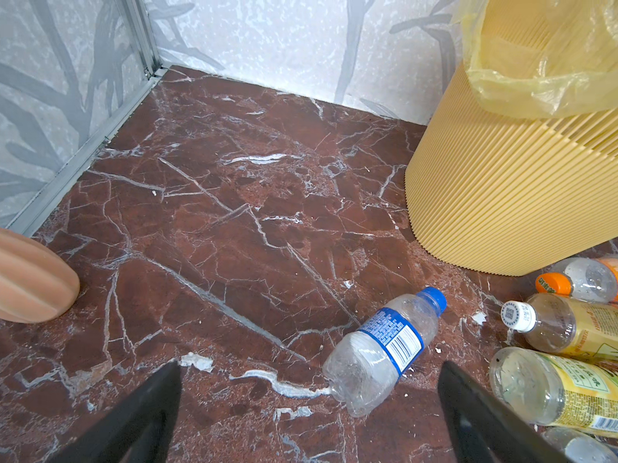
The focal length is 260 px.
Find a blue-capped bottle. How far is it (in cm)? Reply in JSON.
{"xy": [367, 362], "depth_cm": 22.9}
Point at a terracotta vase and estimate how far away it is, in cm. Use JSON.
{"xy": [4, 274], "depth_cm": 19.5}
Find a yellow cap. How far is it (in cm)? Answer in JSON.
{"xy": [555, 283], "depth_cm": 32.3}
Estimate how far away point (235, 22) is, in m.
0.468
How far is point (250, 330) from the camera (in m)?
0.279
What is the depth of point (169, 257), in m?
0.307
